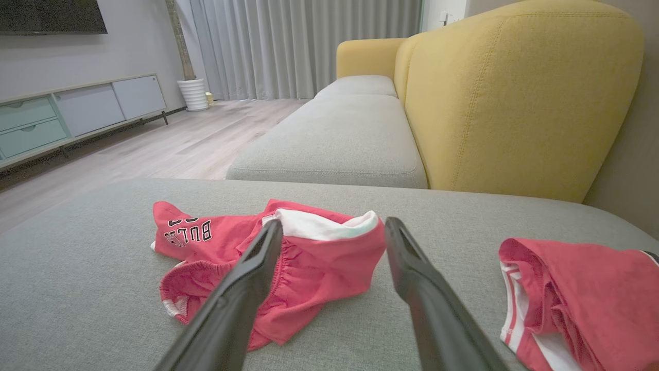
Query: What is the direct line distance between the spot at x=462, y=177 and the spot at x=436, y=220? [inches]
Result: Looks like 9.9 inches.
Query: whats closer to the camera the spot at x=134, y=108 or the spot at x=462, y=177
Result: The spot at x=462, y=177 is nearer the lens.
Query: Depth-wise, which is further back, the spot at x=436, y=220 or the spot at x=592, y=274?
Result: My answer is the spot at x=436, y=220.
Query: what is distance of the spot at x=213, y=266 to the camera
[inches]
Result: I'd say 9.4 inches.
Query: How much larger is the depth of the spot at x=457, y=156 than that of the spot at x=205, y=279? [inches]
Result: That's about 11.9 inches.
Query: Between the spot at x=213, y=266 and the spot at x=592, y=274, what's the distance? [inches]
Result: Around 13.5 inches, point to point.
